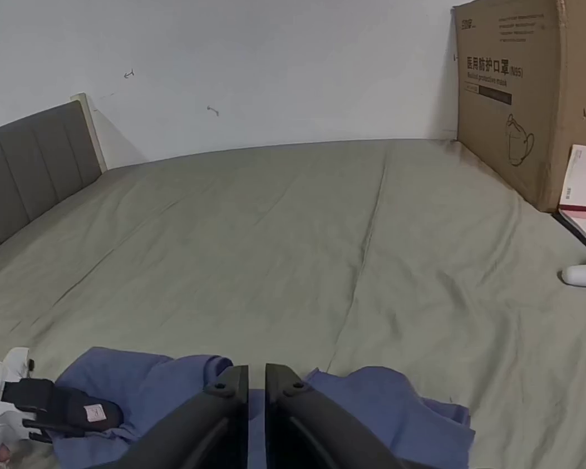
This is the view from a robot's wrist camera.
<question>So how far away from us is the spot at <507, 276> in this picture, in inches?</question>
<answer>16.0 in</answer>
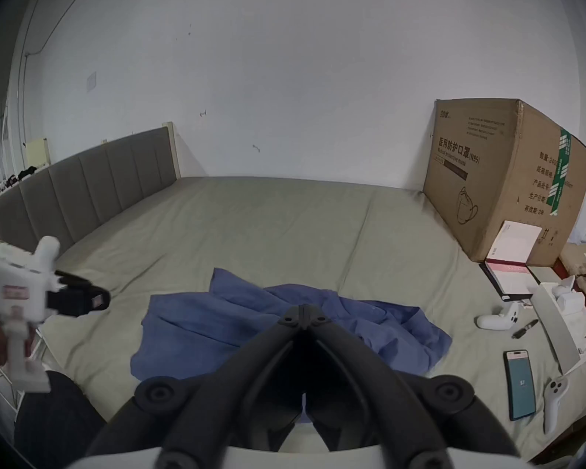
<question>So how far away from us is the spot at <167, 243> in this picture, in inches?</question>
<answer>23.3 in</answer>
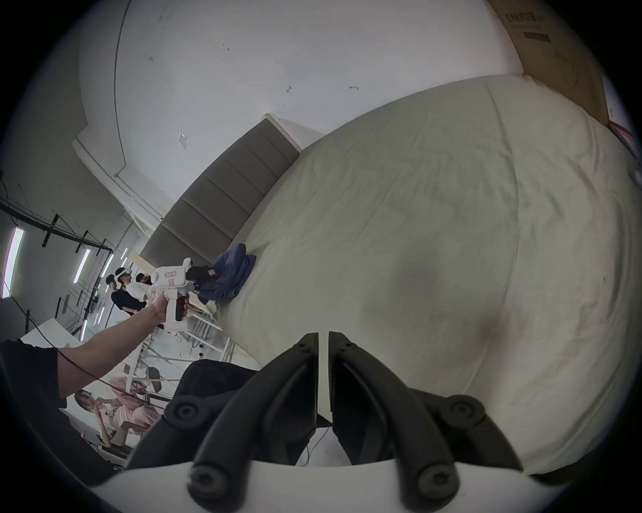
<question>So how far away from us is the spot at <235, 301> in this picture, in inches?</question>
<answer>18.8 in</answer>
